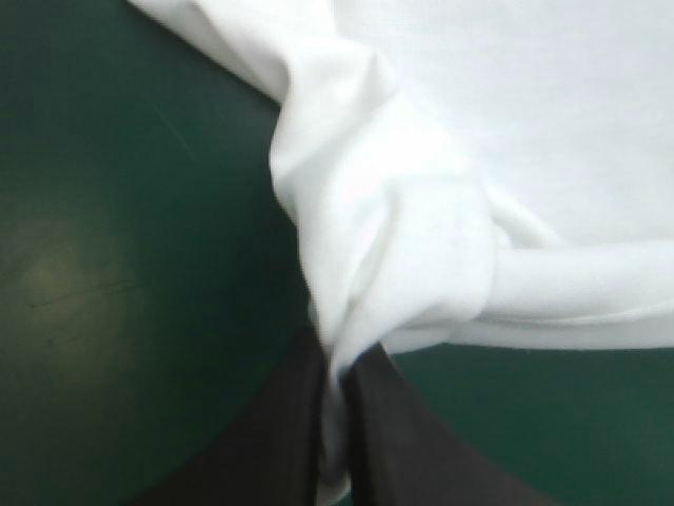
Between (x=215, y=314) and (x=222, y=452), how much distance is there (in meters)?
0.108

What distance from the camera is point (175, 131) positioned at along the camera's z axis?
0.168 meters

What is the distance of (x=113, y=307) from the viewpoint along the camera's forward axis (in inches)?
6.72

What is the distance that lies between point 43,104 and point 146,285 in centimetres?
6.4

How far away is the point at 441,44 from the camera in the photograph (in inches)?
6.99

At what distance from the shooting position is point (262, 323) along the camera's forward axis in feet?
0.582

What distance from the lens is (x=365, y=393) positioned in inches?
3.42

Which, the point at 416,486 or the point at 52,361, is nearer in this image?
the point at 416,486

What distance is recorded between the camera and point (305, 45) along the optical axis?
0.162 m

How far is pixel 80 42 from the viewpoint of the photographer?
0.162 m

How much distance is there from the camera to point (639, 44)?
18.7 centimetres

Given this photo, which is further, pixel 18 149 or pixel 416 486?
pixel 18 149

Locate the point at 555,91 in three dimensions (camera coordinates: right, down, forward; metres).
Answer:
(0.078, -0.048, 0.184)

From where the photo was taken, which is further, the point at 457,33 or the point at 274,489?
the point at 457,33

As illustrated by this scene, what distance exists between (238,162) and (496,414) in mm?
127

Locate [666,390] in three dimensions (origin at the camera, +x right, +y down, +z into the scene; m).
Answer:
(0.124, 0.061, 0.196)

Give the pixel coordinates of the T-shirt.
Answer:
(390, 254)

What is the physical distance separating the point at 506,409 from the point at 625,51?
13.5 centimetres
